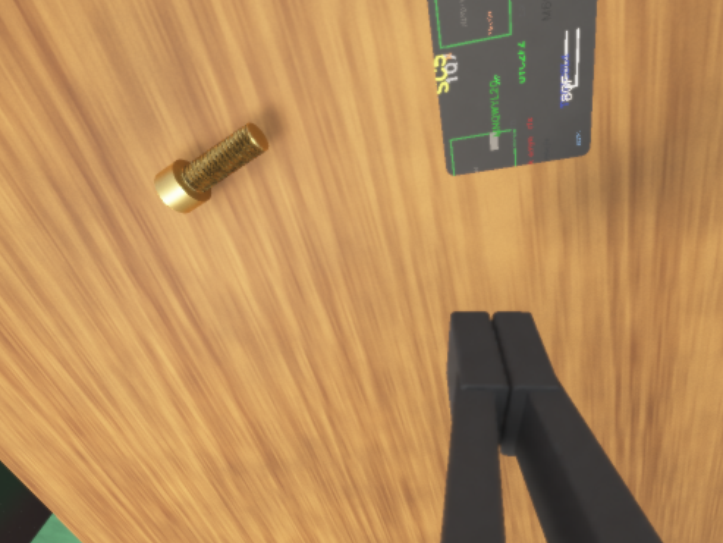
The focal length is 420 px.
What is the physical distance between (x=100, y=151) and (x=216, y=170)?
0.056 metres

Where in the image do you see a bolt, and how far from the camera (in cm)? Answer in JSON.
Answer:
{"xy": [208, 169], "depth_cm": 15.9}

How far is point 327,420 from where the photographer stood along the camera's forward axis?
243 millimetres

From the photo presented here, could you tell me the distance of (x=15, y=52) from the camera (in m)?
0.161

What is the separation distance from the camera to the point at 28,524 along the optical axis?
1371 millimetres

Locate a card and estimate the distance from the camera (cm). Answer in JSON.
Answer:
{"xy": [512, 31], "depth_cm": 13.8}

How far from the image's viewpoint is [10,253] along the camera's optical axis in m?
0.207

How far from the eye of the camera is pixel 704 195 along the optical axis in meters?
0.158

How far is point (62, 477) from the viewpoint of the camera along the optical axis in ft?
0.971

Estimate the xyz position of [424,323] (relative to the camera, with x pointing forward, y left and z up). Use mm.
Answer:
(203, -31, -25)

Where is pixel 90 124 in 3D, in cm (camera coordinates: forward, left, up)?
(17.2, 10.7, 5.8)

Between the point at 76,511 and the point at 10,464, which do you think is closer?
the point at 10,464

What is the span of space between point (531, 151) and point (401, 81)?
0.183 ft

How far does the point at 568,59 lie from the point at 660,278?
0.103m

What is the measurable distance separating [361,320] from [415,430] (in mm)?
81

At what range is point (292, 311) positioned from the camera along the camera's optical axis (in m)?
0.207

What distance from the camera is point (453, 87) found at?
14.9cm
